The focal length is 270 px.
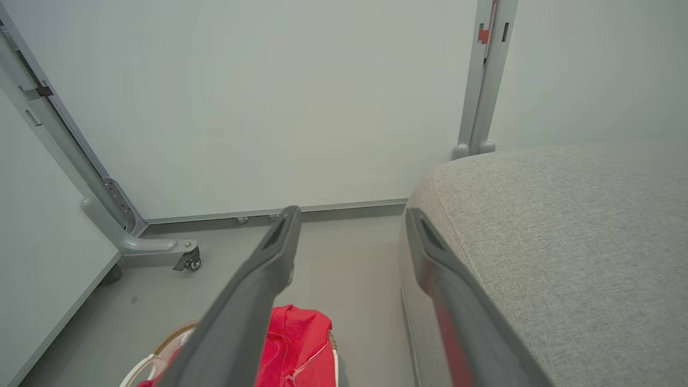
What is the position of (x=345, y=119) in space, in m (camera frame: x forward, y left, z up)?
(0.642, -0.008, 0.180)

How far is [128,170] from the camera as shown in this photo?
716mm

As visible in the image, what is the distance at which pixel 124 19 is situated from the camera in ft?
1.665

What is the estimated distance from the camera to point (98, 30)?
51.7cm

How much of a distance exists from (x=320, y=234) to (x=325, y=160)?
22.9 cm

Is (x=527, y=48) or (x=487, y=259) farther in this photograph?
(x=527, y=48)

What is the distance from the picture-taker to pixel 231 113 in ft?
2.069

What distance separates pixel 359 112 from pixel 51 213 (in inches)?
28.23

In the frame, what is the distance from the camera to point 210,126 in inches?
25.50

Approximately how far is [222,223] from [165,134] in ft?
1.140

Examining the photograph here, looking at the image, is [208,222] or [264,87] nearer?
[264,87]

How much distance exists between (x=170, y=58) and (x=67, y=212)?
0.422 metres

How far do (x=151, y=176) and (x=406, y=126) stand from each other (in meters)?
0.706

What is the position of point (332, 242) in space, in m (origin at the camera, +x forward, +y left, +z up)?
(0.765, 0.030, -0.141)

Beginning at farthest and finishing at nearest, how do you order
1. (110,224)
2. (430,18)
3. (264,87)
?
1. (110,224)
2. (264,87)
3. (430,18)

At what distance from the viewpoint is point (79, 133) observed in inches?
25.45

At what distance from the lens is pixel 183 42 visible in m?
0.538

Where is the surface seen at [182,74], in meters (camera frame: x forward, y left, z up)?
(0.578, 0.357, 0.265)

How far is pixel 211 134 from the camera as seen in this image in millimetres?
659

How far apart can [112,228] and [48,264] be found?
155 mm

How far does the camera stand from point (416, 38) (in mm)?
543

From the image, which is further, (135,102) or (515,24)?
(135,102)

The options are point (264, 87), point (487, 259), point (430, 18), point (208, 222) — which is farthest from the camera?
point (208, 222)
